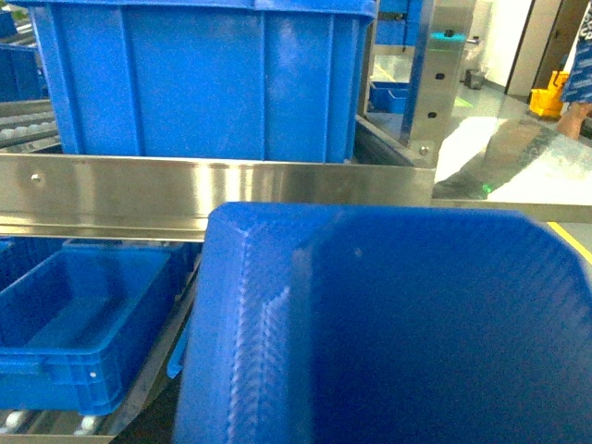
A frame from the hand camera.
> Checking: how far is point 229,254 from my camera right now?
A. 1.7 inches B. 0.9 inches C. 3.0 inches D. 5.5 inches
C.
> Taking depth into account, what's the distance between point 541,296 and point 175,304?
A. 19.6 inches B. 94.2 inches C. 206.3 inches D. 43.0 inches
D.
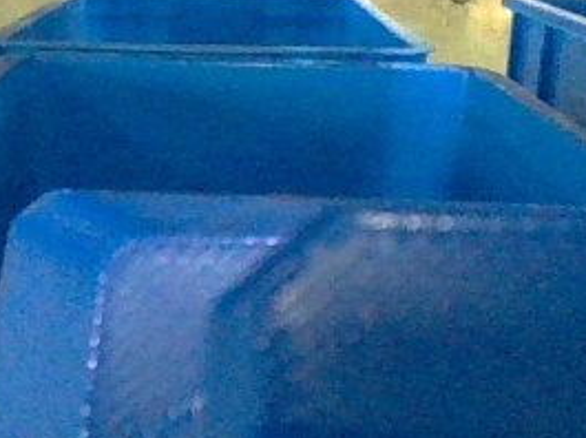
> Checking: how far is point 129,363 from my camera right now?
A. 4.2 inches B. 9.0 inches
A.
> Taking depth into account, what's the distance between point 372,416 and point 266,410?
0.4 inches
